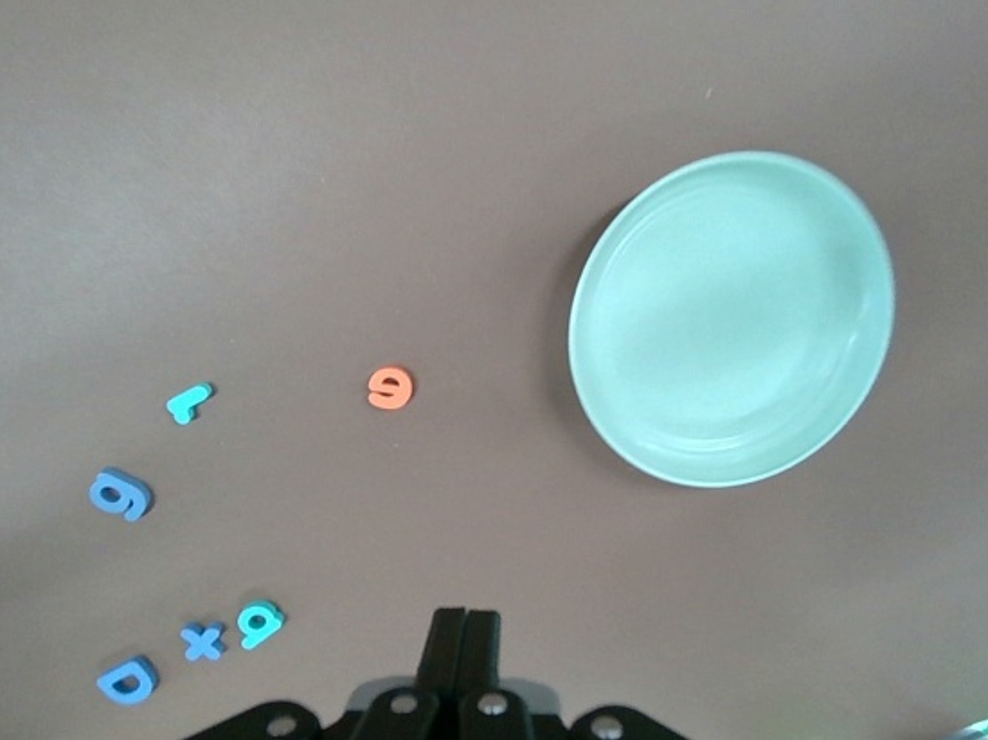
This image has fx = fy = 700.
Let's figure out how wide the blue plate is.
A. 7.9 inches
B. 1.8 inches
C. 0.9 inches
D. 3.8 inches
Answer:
A
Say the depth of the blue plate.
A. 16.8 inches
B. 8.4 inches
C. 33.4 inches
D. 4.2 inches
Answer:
A
